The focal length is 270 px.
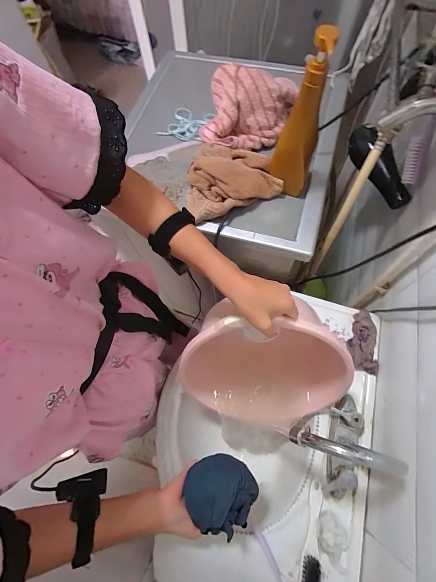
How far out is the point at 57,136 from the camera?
0.836 feet

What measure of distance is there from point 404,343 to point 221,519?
1.717 ft

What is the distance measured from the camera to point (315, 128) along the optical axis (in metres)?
0.516

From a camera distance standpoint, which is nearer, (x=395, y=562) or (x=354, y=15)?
(x=395, y=562)

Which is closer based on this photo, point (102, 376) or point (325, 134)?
point (102, 376)

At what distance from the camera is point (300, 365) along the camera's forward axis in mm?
634

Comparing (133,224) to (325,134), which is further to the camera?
(325,134)

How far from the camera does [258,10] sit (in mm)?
1000

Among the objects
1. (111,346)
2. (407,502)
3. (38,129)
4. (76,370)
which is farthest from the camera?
(407,502)

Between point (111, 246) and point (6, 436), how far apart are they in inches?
9.35

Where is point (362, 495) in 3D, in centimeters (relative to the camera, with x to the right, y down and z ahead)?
(28.3, 39.9, 53.6)

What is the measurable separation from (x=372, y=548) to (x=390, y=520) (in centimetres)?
5.9

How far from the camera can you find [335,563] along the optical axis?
49.7 centimetres

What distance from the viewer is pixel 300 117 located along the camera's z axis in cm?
51.9

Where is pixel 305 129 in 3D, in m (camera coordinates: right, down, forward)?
(0.170, -0.314, 0.534)

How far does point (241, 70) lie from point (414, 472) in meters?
0.920

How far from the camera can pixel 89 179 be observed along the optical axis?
0.953 feet

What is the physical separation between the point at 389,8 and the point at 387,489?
1074mm

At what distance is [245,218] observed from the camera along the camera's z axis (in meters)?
0.629

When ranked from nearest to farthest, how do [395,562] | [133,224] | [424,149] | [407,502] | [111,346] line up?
1. [133,224]
2. [111,346]
3. [395,562]
4. [407,502]
5. [424,149]

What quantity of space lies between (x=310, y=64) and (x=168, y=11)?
39.17 inches

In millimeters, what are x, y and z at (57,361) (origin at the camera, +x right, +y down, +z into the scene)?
(-169, 74, 287)

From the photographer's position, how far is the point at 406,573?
451 mm
